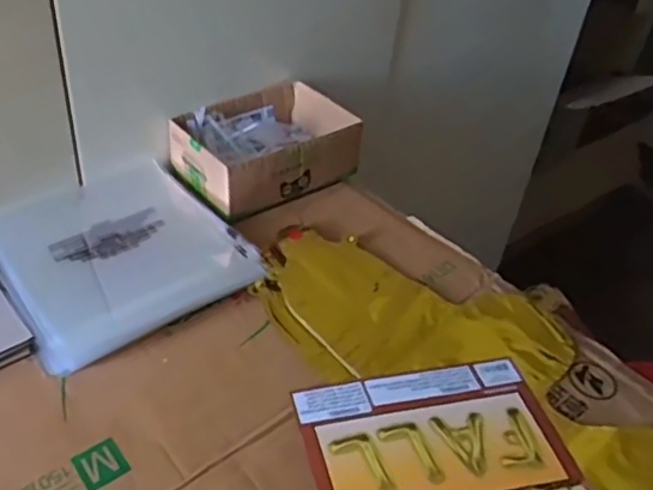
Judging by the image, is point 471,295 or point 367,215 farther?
point 367,215

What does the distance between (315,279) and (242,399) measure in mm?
157

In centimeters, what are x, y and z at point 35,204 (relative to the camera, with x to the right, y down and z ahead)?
(-31.4, -4.3, 68.6)

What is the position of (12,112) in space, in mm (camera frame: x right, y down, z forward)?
(-336, -142, 674)

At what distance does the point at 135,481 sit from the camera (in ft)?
1.572

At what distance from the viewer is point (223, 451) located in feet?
1.664

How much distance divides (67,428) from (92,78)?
1.307 ft

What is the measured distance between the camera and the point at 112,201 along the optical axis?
2.316 feet

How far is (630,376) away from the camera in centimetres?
62.9

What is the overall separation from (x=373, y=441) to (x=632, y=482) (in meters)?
0.188

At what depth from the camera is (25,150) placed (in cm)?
69.8

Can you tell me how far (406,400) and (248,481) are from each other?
5.63 inches

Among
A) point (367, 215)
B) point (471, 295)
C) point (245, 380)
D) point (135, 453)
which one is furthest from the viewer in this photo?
point (367, 215)

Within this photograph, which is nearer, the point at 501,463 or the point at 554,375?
the point at 501,463

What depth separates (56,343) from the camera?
1.771ft

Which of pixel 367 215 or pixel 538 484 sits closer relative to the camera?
pixel 538 484

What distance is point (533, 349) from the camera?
0.618m

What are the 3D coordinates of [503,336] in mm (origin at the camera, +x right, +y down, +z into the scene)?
(152, 79, 621)

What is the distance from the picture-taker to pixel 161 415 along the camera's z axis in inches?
20.56

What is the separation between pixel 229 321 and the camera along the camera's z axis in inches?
23.97

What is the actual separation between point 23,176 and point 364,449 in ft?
1.529

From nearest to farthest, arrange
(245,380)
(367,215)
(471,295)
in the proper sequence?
1. (245,380)
2. (471,295)
3. (367,215)

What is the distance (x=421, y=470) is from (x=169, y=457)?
0.607 ft
